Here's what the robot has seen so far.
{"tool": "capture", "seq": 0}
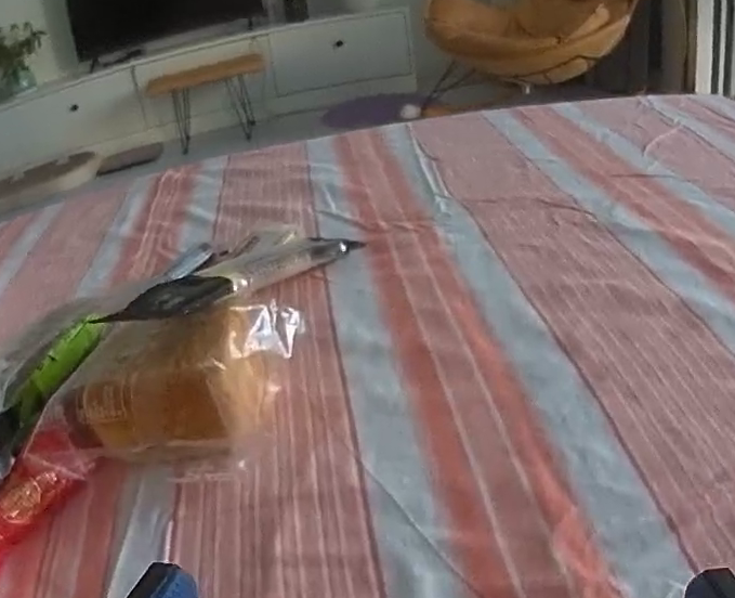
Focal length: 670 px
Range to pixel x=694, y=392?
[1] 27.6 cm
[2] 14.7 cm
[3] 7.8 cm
[1] 27.6 cm

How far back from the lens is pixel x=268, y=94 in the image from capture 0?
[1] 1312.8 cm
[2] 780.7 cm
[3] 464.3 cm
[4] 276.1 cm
[4] 276.1 cm

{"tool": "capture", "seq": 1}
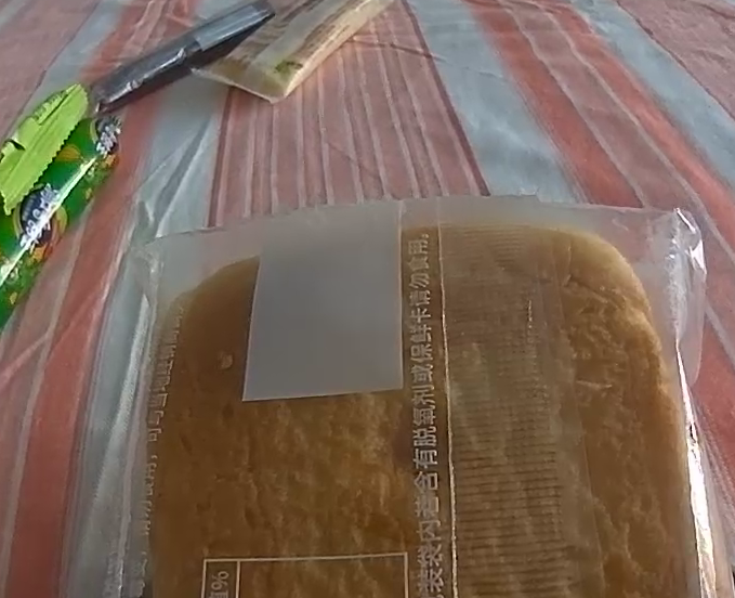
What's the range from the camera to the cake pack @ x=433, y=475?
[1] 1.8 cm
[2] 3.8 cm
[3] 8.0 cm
[3] 8.0 cm

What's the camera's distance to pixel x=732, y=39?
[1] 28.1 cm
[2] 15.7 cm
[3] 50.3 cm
[1] 28.1 cm

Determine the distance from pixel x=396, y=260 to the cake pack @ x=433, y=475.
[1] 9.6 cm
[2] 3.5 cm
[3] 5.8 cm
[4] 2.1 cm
[2] 3.5 cm

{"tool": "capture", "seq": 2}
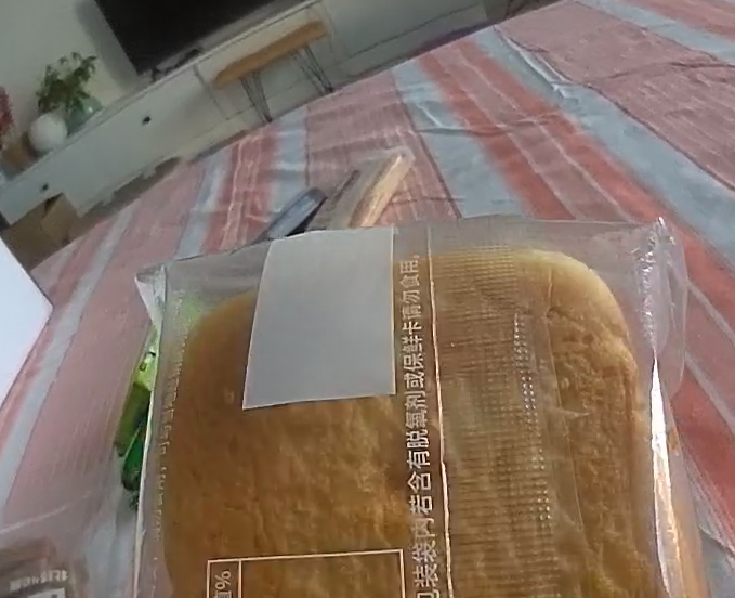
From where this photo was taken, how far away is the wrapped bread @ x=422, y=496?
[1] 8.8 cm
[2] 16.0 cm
[1] 8.8 cm

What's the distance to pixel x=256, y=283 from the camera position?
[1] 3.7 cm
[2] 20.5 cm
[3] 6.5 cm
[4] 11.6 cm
[4] 11.6 cm

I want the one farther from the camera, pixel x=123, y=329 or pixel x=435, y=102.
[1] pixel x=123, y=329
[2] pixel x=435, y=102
[2] pixel x=435, y=102

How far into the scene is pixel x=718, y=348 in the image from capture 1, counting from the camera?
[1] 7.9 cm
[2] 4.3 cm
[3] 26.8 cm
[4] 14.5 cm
[4] 14.5 cm

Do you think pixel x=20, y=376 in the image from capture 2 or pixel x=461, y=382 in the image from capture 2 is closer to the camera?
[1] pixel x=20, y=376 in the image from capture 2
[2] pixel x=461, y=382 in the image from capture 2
[2] pixel x=461, y=382 in the image from capture 2

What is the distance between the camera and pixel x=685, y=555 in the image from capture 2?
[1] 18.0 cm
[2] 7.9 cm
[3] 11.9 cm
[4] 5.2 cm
[2] 7.9 cm

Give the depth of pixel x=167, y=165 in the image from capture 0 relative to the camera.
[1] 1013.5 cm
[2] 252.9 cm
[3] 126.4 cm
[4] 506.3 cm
[2] 252.9 cm

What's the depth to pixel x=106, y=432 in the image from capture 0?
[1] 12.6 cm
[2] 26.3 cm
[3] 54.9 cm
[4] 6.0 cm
[2] 26.3 cm

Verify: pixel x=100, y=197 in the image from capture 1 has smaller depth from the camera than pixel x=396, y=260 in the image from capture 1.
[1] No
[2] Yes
[1] No

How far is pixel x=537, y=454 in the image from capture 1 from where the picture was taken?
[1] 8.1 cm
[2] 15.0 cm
[1] 8.1 cm

